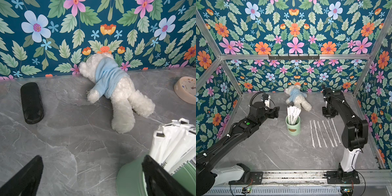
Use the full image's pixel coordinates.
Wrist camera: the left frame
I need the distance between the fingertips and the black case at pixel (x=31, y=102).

About 34.7 cm from the black case at pixel (x=31, y=102).

